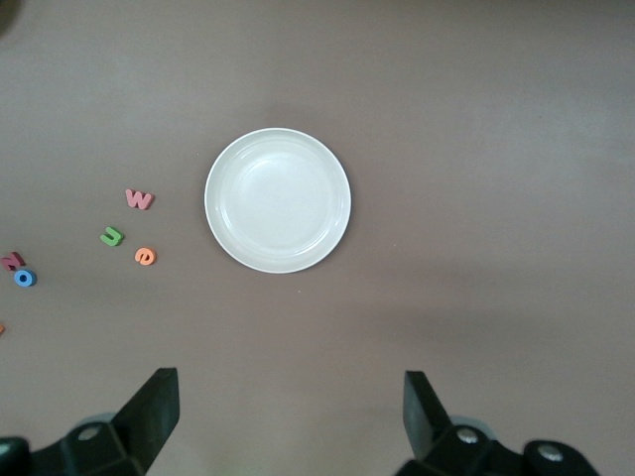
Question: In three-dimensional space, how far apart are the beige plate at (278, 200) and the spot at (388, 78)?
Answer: About 8.8 inches.

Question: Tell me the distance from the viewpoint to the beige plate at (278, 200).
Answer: About 21.3 inches.

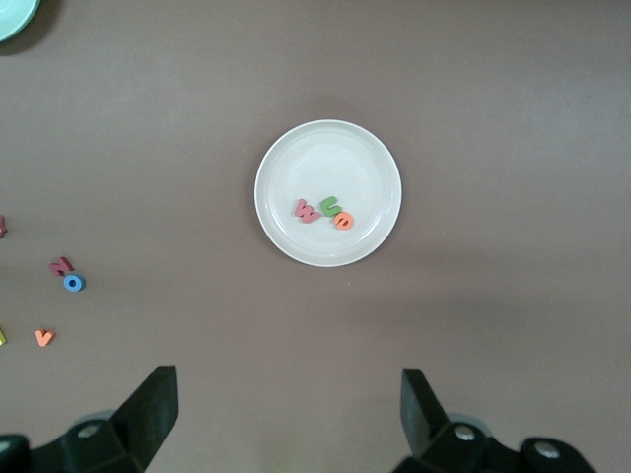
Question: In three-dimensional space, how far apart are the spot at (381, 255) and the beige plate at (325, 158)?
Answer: About 6.4 inches.

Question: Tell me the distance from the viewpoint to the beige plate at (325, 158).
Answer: About 20.5 inches.

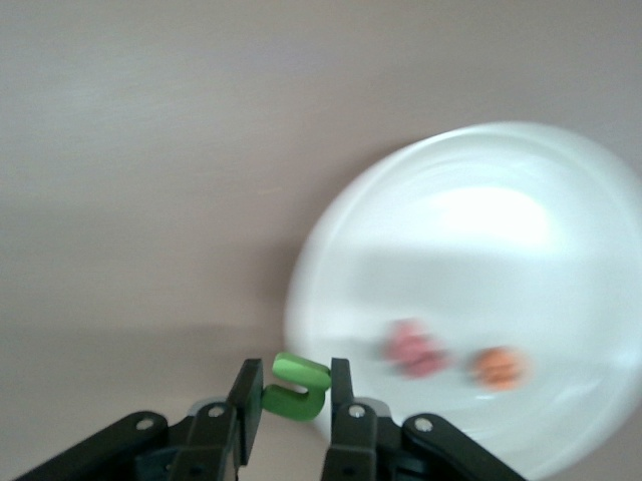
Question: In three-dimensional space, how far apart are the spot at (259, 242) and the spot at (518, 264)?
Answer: About 5.7 inches.

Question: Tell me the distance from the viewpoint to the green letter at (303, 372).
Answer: About 5.9 inches.

